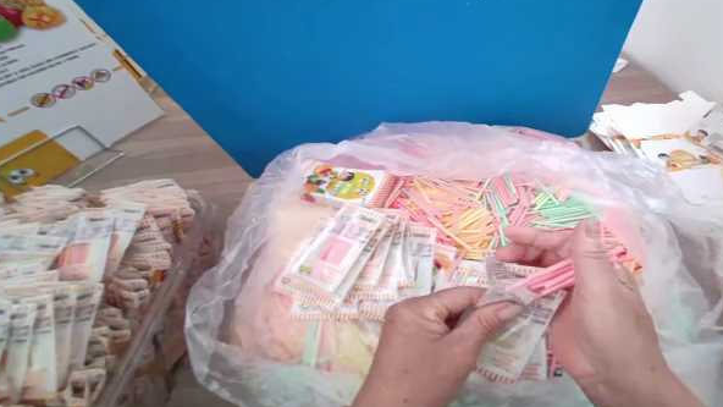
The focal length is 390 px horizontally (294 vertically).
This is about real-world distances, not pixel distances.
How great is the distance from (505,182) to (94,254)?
1.408 feet

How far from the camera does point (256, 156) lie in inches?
25.06

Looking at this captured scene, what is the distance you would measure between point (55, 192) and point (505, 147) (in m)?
0.534

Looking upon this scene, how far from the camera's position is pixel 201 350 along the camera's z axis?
0.377 m

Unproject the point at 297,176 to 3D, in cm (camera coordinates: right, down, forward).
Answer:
(-6.7, -4.1, 45.7)

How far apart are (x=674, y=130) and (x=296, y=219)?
644 mm

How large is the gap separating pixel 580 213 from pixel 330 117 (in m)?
0.375

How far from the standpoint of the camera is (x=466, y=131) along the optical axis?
41.2 cm

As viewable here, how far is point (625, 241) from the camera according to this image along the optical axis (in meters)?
0.391

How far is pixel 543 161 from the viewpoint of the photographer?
360 mm

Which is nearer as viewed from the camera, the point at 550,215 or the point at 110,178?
the point at 550,215

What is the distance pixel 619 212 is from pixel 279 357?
38.9cm

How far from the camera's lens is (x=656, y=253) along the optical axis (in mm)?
369

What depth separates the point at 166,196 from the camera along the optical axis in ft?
1.743

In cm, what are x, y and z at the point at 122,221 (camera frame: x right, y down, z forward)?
(-23.7, 1.7, 48.2)

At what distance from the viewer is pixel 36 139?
0.798 meters

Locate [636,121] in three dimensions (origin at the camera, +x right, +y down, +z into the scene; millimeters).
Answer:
(499, -191, 599)

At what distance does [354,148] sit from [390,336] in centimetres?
25.7

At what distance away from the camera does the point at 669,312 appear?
1.145 feet
